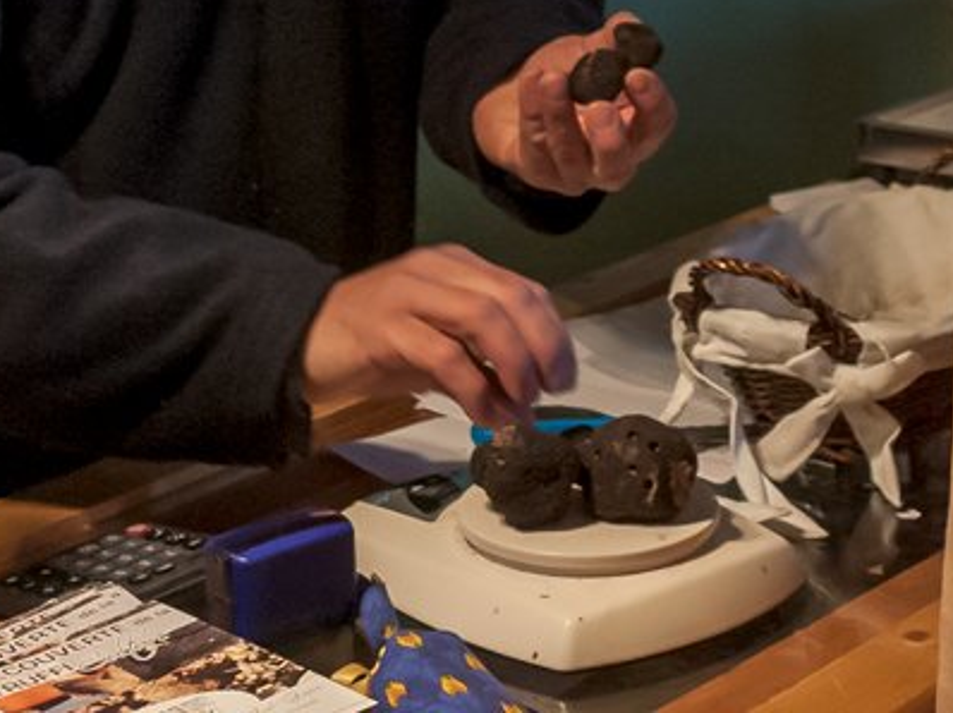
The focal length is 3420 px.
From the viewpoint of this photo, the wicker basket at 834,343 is 1.71 m away.
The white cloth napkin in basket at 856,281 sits 1.98 m from the camera.
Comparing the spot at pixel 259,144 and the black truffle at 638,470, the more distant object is the spot at pixel 259,144.
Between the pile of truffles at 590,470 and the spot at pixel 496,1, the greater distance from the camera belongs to the spot at pixel 496,1.
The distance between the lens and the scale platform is 1.53 m.
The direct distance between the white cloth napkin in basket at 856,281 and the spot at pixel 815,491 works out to 0.29 m.
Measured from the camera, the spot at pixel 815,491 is 1.72 m away.
